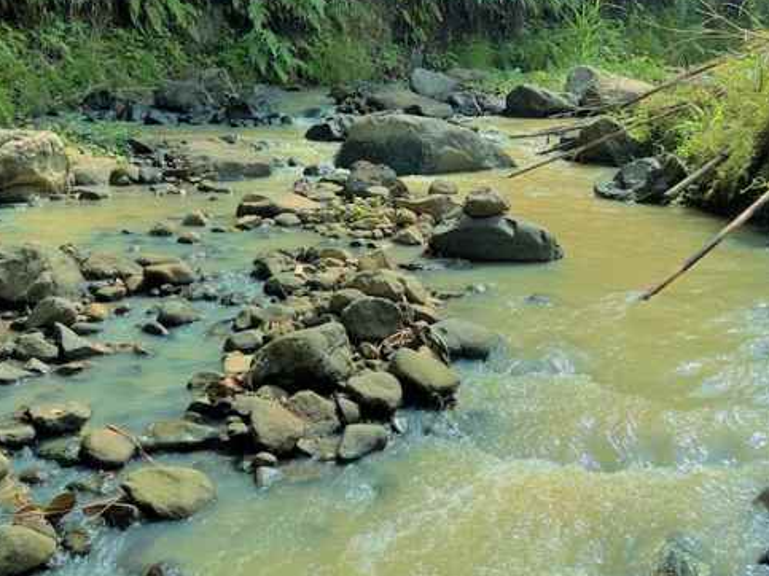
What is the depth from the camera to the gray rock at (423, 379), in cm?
384.4
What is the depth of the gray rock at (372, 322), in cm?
426.2
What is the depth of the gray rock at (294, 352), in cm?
385.2
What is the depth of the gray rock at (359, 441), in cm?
348.6
